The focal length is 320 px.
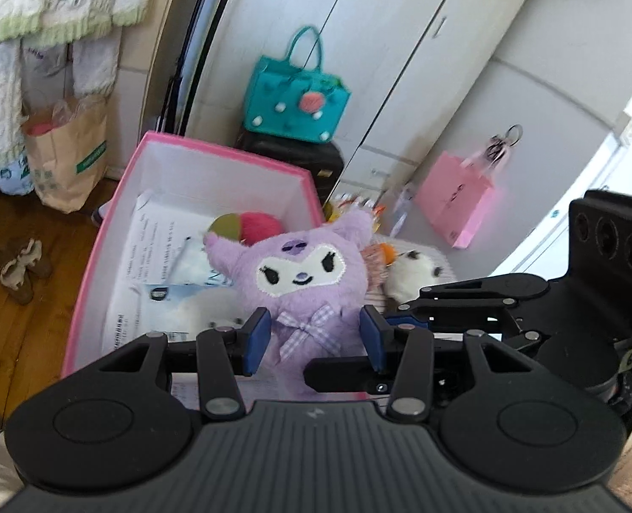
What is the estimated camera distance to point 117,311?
0.863 ft

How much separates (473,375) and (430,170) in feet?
4.139

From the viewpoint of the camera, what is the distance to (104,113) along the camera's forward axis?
2.723 ft

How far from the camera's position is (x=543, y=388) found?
5.5 cm

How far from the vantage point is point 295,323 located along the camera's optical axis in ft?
0.505

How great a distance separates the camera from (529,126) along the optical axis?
34.15 inches

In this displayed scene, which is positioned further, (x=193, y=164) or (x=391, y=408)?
(x=193, y=164)

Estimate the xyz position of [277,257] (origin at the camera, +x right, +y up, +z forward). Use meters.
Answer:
(-0.021, 0.000, 0.175)

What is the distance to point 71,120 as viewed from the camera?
66.6cm

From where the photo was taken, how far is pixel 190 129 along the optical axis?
3.290 feet

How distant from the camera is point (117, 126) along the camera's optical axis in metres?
0.998

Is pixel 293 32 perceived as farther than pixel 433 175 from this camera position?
No

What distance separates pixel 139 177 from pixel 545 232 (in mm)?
1100

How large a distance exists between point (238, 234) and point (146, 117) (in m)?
1.040

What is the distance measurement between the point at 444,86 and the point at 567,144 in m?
0.567

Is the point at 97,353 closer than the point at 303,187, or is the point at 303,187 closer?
the point at 97,353

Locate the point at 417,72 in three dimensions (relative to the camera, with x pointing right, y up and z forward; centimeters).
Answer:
(38.8, 69.5, 101.4)

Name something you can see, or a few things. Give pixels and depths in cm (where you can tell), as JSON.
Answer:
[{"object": "purple plush toy", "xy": [308, 272], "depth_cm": 17.0}, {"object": "white fluffy toy", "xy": [410, 276], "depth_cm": 43.6}, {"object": "pink box", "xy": [117, 217]}]
